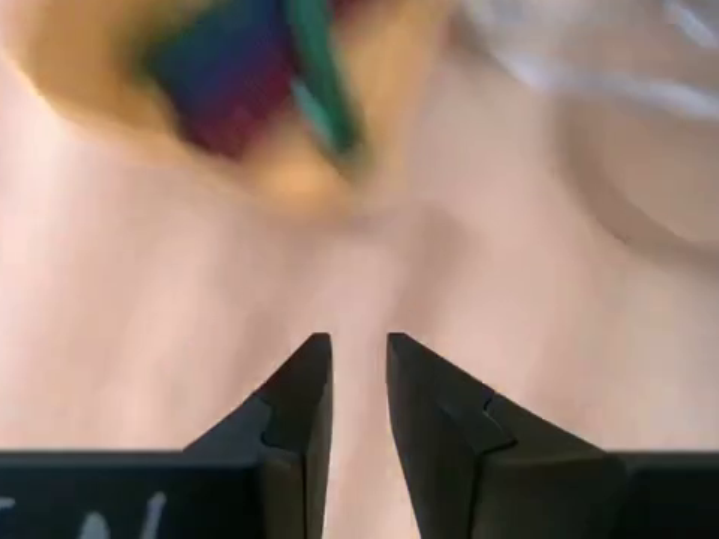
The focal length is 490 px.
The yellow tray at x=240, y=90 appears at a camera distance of 0.216m.
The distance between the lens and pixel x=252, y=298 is 0.236m.
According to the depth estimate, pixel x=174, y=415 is 0.230m from the camera.
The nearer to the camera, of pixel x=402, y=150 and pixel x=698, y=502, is pixel x=698, y=502.
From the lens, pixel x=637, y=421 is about 0.242m away.
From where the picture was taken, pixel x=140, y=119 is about 0.209m away.
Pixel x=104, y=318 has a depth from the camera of 0.232m.
